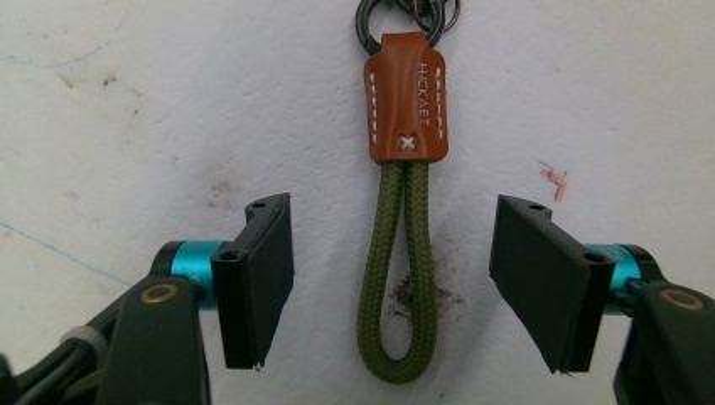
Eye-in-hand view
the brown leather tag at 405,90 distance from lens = 10.4 cm
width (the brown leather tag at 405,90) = 2.3 cm
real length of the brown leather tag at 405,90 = 3.6 cm
